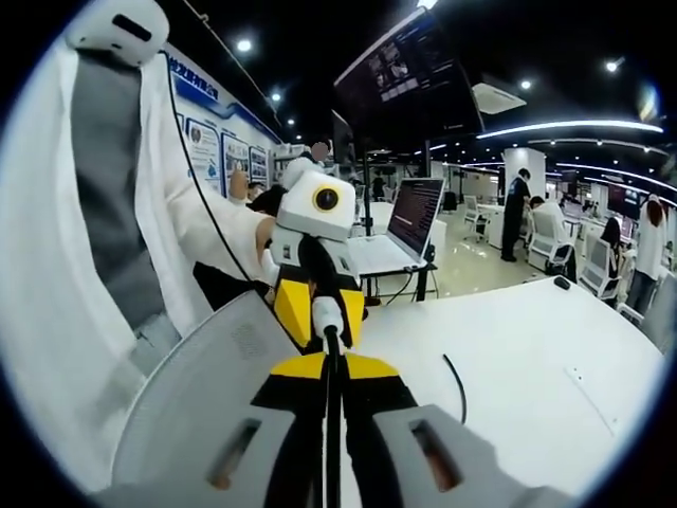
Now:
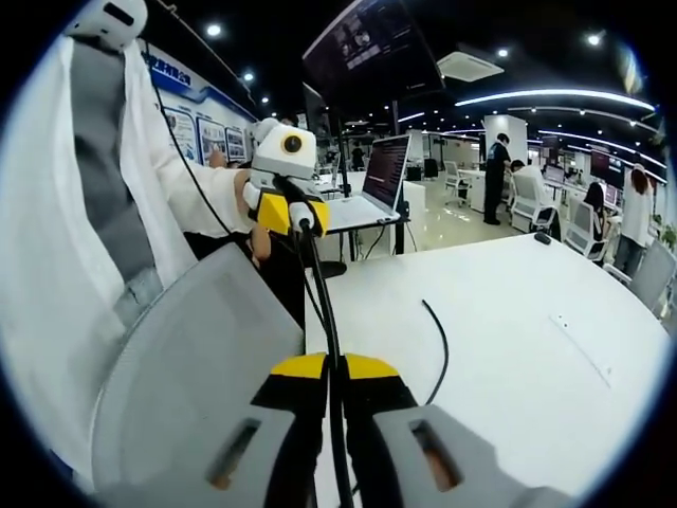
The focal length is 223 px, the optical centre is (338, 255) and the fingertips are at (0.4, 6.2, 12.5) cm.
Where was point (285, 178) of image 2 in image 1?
[315, 239]
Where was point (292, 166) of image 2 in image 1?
[324, 225]
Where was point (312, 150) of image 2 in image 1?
[350, 208]
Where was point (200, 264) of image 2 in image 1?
[218, 314]
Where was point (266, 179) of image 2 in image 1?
[290, 244]
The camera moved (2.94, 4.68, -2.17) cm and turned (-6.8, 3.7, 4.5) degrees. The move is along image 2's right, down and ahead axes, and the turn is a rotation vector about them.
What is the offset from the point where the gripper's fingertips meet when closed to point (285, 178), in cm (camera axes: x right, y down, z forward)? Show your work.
In image 1: (315, 239)
Lens distortion: too large to triangulate
Estimated depth ≈ 26.1 cm
Right of the camera ≈ -6.7 cm
Down from the camera ≈ -9.6 cm
From the fingertips = (right, down, depth) - fingertips = (-6.7, -9.6, 26.1) - (0.4, 6.2, 12.5) = (-7.1, -15.8, 13.6) cm
Is that point where the fingertips would close? no
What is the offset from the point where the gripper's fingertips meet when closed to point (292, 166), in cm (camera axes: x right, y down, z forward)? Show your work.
In image 1: (324, 225)
Lens distortion: too large to triangulate
Estimated depth ≈ 26.0 cm
Right of the camera ≈ -5.8 cm
Down from the camera ≈ -11.1 cm
From the fingertips = (right, down, depth) - fingertips = (-5.8, -11.1, 26.0) - (0.4, 6.2, 12.5) = (-6.2, -17.3, 13.5) cm
Is that point where the fingertips would close? no
